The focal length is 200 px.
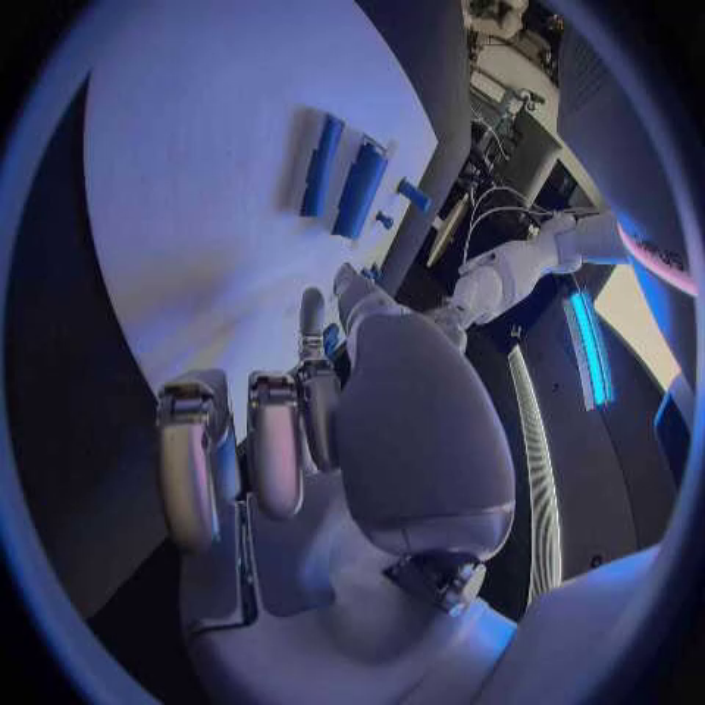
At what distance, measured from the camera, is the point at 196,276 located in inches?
3.50

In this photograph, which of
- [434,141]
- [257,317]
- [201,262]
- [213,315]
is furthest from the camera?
[434,141]

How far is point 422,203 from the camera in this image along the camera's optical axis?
209mm

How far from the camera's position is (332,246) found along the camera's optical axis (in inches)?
7.57

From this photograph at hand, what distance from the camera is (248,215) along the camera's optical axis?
0.097 metres

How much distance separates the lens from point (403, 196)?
0.827 ft

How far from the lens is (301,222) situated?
0.138 m

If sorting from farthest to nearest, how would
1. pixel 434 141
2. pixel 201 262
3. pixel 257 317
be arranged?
pixel 434 141 → pixel 257 317 → pixel 201 262

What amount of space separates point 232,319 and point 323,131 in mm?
121

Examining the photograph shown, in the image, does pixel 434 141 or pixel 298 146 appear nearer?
pixel 298 146

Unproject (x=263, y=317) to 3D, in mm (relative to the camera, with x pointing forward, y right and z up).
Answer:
(166, -76, 25)

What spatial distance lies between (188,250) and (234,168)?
4.1cm

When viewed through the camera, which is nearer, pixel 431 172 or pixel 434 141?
pixel 434 141

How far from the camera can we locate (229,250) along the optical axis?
0.100 metres

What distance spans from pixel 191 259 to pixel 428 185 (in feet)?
1.380

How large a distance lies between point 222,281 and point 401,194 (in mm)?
253

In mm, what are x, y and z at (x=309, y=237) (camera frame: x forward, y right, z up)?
(155, -33, 79)

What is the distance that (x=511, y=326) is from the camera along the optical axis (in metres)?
2.313

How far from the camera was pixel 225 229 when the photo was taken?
3.54 inches

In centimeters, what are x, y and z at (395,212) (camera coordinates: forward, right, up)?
(26.8, 7.3, 17.2)

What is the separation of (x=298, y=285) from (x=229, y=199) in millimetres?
106

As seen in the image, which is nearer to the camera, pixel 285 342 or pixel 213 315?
pixel 213 315
